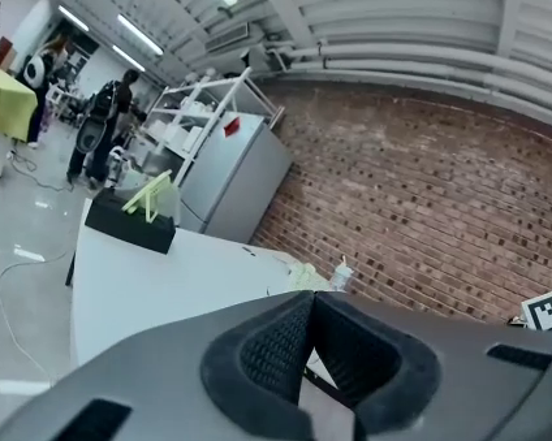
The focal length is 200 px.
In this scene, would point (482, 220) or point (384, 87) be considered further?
point (384, 87)

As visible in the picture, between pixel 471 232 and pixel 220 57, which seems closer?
pixel 471 232

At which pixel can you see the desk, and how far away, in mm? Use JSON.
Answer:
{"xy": [179, 275], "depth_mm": 530}

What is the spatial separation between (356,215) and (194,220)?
1173 mm

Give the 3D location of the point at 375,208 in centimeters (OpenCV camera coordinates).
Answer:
(71.2, -7.4, 129.6)

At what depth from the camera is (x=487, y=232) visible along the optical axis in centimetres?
82.1

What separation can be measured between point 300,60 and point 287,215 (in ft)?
5.853

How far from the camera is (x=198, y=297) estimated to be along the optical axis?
49.1 cm

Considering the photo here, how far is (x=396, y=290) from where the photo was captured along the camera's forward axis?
3.636 ft

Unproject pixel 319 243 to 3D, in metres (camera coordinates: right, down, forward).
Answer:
(0.330, 0.184, 1.487)

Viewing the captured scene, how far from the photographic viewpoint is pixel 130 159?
7.880 feet

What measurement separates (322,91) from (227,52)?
172.8 cm

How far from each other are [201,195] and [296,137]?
109.0cm

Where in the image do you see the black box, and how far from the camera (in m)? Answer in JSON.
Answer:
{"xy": [130, 220], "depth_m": 0.495}

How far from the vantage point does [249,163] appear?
4.614 feet

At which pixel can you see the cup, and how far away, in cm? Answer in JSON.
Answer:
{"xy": [343, 276], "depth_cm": 107.2}

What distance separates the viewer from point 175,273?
0.526 meters

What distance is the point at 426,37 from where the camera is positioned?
0.946 meters

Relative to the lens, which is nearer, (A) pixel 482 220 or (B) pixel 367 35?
(A) pixel 482 220

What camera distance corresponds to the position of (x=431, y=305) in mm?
961
